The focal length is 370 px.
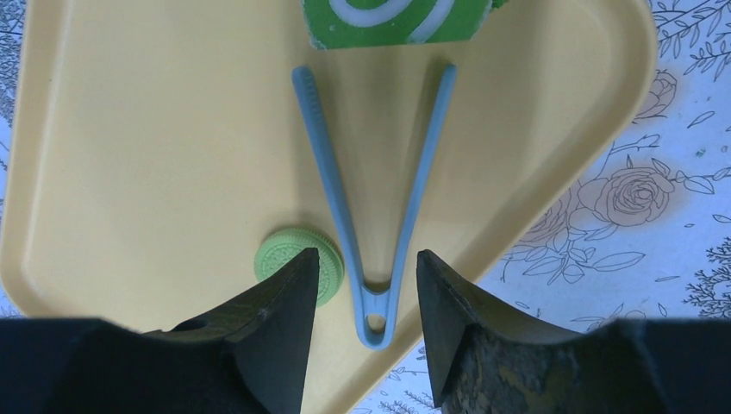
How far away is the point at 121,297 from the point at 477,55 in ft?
0.79

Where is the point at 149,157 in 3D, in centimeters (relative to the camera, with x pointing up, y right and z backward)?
(2.7, -10.9, -18.4)

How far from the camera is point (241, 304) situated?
89mm

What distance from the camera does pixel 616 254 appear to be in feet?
0.53

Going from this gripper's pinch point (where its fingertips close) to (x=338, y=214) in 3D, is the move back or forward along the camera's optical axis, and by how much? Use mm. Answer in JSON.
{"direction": "forward", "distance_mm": 24}

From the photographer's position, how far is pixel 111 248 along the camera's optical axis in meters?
0.21

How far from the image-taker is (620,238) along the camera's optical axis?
0.521ft

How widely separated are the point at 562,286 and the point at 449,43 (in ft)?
0.39

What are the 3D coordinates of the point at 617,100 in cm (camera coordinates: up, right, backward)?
(4.0, 9.0, -13.3)

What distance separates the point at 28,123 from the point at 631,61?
0.867ft

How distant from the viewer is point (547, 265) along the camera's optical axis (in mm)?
170

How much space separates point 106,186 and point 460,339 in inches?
7.95

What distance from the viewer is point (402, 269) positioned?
0.589ft

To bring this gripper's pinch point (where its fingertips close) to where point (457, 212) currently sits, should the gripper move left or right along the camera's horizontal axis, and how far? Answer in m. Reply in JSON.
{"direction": "right", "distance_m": 0.040}

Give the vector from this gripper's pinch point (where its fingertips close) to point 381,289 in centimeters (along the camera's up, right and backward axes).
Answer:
(-2.1, 0.7, -4.0)

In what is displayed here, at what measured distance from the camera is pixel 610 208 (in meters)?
0.15

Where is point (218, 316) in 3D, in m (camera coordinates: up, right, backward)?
(-0.022, -0.032, -0.080)

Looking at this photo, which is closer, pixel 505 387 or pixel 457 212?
pixel 505 387

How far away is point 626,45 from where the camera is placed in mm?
128

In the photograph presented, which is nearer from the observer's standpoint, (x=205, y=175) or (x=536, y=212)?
(x=536, y=212)

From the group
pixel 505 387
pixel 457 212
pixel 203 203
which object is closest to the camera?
pixel 505 387

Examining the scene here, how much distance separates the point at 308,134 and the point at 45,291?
0.703ft

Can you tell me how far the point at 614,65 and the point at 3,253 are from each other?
0.32 m

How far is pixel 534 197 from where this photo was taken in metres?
0.15

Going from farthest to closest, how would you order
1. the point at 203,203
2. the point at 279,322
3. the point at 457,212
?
the point at 203,203, the point at 457,212, the point at 279,322

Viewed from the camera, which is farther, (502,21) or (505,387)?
(502,21)

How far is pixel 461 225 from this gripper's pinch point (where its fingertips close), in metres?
0.05
